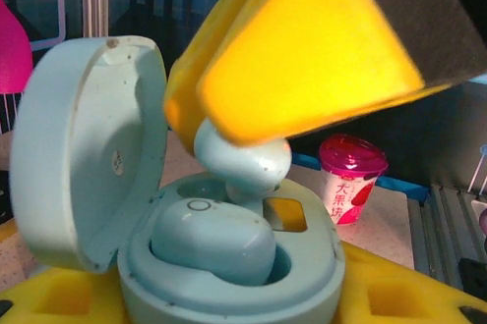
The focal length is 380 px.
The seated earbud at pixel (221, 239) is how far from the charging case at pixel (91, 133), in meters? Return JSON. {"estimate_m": 0.030}
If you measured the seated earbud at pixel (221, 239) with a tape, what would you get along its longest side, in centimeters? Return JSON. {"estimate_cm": 2.0}
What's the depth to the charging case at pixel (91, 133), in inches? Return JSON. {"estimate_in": 2.7}
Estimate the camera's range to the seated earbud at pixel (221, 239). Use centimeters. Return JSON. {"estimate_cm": 5.7}
